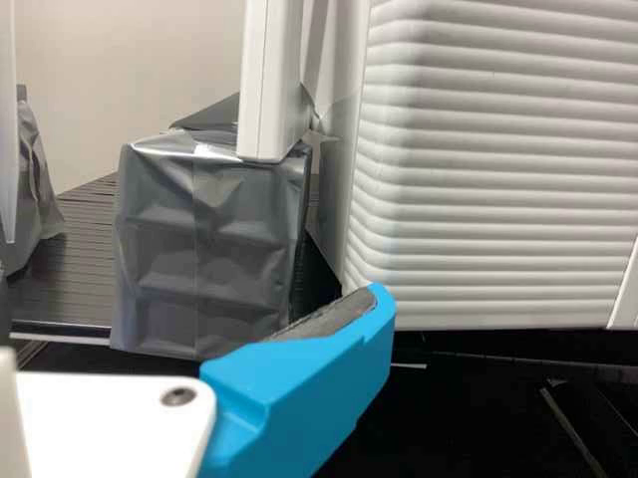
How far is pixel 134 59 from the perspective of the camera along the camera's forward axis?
664mm

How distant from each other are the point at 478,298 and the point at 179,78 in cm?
61.5

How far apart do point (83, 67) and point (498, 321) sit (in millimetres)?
714

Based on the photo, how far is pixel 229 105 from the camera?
9.86 inches

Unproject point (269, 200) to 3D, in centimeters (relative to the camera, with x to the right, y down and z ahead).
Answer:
(-2.3, -1.8, 20.0)

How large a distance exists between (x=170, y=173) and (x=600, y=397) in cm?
30.5

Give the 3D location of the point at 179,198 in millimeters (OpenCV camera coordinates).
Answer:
(-64, -19, 201)

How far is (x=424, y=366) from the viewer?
267 mm

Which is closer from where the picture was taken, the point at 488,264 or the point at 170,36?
the point at 488,264

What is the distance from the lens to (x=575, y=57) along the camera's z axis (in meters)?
0.17

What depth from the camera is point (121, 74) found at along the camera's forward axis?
672 mm

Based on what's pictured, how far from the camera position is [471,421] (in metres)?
0.27

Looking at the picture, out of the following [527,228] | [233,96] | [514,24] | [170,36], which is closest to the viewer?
[514,24]

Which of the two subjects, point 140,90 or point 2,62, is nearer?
point 2,62

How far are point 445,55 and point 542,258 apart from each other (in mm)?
98

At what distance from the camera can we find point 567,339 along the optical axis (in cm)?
27.4

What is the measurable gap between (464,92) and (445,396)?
20.2cm

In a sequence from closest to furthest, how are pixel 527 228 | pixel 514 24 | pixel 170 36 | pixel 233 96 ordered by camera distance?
pixel 514 24 → pixel 527 228 → pixel 233 96 → pixel 170 36

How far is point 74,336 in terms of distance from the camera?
0.26 meters

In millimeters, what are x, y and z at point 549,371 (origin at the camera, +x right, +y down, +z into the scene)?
(137, 79, 262)

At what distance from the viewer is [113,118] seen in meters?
0.70

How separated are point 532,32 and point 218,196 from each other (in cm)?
14.2

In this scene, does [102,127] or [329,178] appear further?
[102,127]
